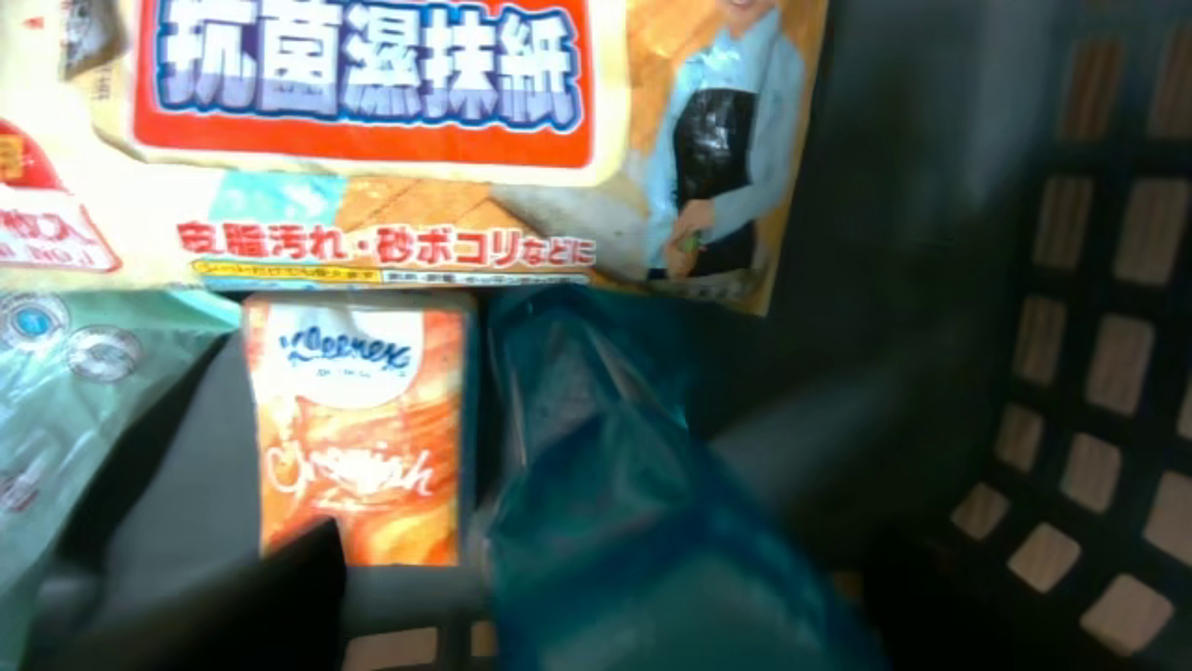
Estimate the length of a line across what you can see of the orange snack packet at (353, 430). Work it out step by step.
Physical size ≈ 5.2 cm
Edges: (257, 430), (464, 430)
Size in pixels = 464 - 257 = 207 px
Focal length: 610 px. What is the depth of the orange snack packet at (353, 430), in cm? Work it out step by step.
Depth = focal length · physical size / size in pixels = 610 · 5.2 / 207 = 15.3 cm
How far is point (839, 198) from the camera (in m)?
0.18
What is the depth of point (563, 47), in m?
0.13
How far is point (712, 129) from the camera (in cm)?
13.3
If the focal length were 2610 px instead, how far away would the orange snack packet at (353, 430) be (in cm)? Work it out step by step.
Depth = focal length · physical size / size in pixels = 2610 · 5.2 / 207 = 65.6 cm
